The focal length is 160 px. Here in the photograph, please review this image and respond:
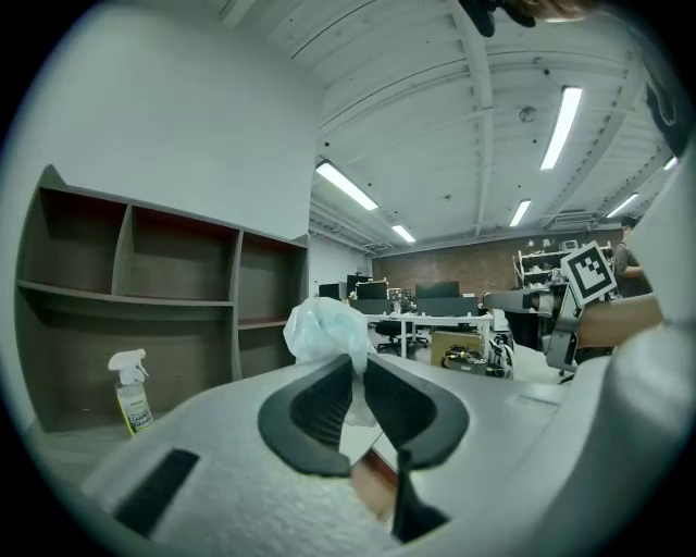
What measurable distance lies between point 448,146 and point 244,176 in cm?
235.6

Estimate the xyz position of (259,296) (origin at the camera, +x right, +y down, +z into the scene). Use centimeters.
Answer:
(-34.1, 7.1, 56.0)

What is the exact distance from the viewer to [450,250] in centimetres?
445.2

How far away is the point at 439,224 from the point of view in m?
3.884

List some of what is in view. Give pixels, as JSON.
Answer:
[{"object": "crumpled wad", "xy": [323, 329]}]

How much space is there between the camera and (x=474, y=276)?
4000 millimetres

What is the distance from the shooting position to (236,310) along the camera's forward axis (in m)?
0.384

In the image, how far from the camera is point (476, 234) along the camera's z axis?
3.867 meters

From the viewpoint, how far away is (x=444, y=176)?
7.135 feet

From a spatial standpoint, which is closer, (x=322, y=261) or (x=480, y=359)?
(x=480, y=359)

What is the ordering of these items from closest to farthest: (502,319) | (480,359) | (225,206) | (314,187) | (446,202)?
(225,206) → (480,359) → (314,187) → (446,202) → (502,319)

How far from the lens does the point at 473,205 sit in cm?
283.8

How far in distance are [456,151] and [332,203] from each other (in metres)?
2.247

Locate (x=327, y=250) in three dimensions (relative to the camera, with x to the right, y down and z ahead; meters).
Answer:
(-0.649, -0.729, 4.430)

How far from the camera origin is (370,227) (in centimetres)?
418.5

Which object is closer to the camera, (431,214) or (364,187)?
(364,187)

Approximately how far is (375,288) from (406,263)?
2.896m

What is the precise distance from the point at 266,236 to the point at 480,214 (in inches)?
159.24
